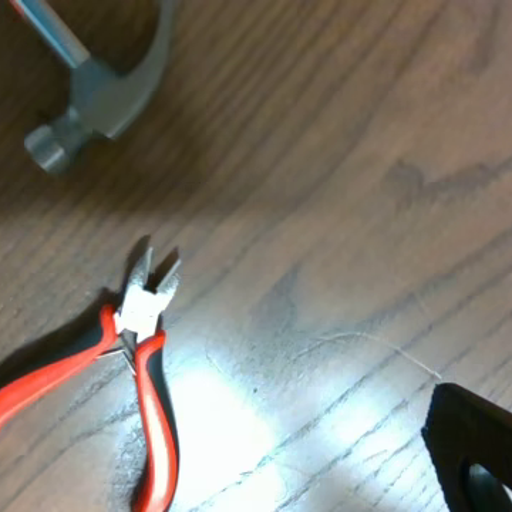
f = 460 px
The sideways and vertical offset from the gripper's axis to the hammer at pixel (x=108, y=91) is 2.9 cm to the left and 5.8 cm up.
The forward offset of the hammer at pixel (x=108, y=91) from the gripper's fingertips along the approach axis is 7.9 cm.
